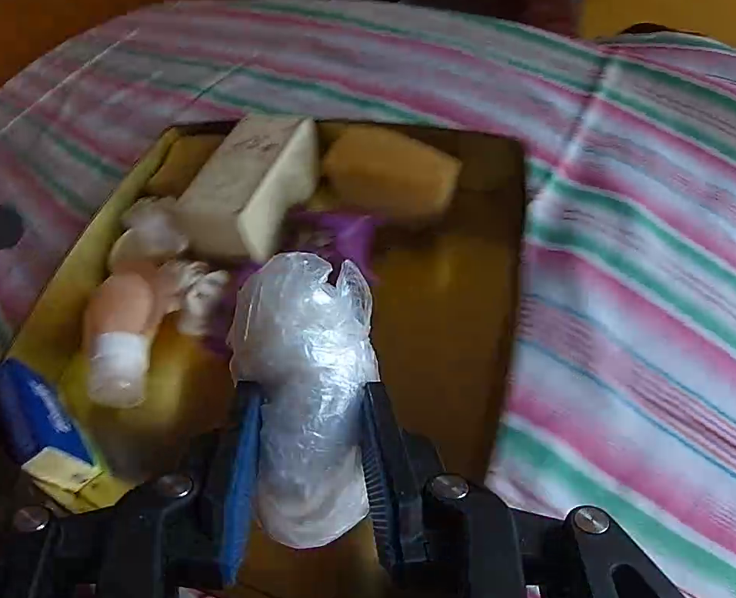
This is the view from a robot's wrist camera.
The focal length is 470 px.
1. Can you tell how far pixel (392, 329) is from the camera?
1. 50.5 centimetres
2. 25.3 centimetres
2
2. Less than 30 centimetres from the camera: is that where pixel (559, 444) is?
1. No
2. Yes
2
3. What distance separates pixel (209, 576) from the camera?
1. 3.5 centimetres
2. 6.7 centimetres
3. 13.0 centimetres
2
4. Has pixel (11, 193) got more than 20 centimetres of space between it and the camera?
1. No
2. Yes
2
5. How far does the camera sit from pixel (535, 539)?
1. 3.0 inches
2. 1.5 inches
1
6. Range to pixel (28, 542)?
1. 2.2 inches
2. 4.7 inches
1
